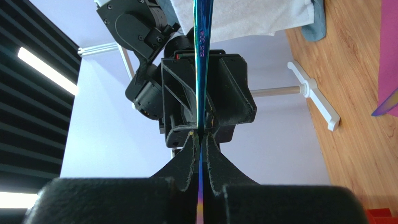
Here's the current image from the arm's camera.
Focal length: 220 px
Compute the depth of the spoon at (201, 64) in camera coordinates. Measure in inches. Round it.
~4 in
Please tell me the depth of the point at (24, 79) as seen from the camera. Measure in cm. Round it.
~265 cm
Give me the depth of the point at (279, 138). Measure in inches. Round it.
~29 in
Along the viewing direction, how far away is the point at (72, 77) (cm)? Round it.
~326 cm
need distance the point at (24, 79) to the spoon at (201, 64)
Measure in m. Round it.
~3.31 m
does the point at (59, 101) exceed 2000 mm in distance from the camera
Yes
